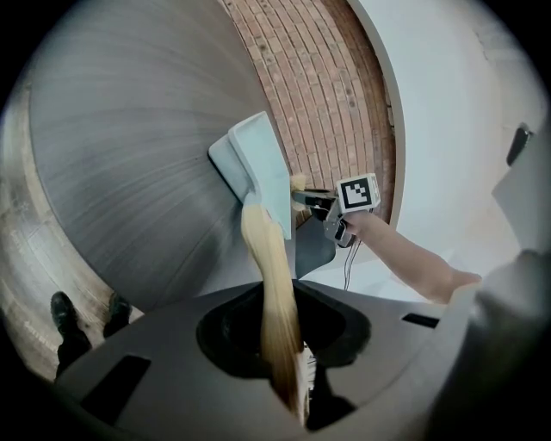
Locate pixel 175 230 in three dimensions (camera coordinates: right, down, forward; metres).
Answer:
(-0.059, 0.007, 0.064)

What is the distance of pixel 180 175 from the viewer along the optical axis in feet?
0.238

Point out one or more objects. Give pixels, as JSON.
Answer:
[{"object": "pan", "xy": [268, 169]}]

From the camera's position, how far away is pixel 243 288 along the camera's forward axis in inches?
3.22

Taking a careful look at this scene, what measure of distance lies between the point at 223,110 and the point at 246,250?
18.2 centimetres

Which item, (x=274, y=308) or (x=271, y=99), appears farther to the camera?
(x=271, y=99)

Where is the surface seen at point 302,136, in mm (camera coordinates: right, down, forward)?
(143, -451, 641)

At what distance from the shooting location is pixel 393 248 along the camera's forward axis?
0.666 feet

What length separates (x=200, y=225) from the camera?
85mm

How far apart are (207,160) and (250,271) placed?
0.403ft

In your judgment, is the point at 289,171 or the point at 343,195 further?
the point at 289,171

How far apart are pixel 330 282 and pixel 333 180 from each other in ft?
2.750

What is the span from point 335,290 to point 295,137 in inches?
29.97

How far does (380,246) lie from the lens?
8.75 inches

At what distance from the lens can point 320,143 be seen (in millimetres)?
652

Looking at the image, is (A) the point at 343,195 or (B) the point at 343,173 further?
(B) the point at 343,173

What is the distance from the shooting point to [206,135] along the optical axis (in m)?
0.102

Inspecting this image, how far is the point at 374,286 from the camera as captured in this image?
1.048m
